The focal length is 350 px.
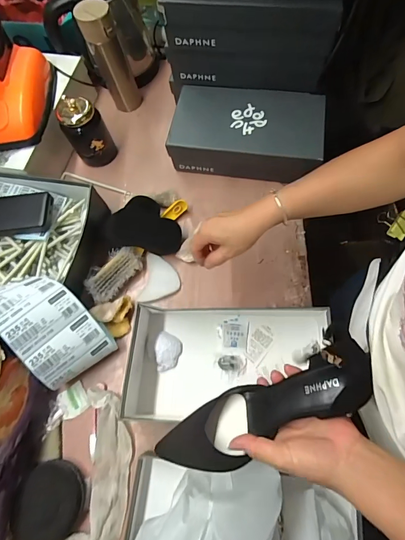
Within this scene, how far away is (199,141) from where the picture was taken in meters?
0.624

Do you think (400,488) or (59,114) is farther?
(59,114)

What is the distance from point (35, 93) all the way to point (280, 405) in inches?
26.26

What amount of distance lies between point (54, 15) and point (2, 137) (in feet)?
0.894

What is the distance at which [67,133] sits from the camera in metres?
0.653

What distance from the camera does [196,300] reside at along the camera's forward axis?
65.0 cm

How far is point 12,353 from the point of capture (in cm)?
53.4

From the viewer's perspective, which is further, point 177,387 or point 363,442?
point 177,387

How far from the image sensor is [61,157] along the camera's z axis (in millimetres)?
723

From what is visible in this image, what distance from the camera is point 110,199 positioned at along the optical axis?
72.9 cm

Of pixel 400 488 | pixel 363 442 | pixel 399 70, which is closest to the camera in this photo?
pixel 400 488

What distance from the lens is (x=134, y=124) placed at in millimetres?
780

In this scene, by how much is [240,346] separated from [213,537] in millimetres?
239

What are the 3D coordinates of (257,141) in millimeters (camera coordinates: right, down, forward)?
(102, -242, 608)

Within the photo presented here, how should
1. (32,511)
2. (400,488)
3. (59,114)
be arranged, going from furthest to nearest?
(59,114)
(32,511)
(400,488)

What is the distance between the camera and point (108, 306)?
639 mm

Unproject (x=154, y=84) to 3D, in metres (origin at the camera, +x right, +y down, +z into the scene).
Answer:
(-0.121, -0.462, 0.806)

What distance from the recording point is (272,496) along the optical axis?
451 mm

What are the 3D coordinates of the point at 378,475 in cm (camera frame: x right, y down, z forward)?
(15.9, 17.7, 34.1)

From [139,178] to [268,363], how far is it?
0.437 metres

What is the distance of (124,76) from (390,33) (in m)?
0.587

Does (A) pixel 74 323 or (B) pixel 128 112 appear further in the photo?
(B) pixel 128 112

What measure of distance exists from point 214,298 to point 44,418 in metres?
0.320
